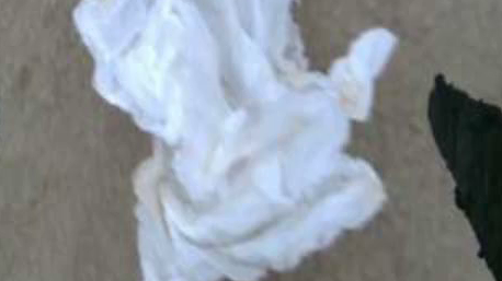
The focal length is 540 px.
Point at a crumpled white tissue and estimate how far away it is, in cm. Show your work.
Location: (234, 97)
Opposite edges: (122, 112), (396, 42)
Size in the image = sqrt((396 - 122)^2 + (112 - 42)^2) = 283 px
Physical size ≈ 9.5 cm
Depth = focal length * physical size / size in the image = 540 * 9.5 / 283 = 18.1 cm
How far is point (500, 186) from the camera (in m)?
0.101
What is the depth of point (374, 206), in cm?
16.7
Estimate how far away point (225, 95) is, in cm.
17.4
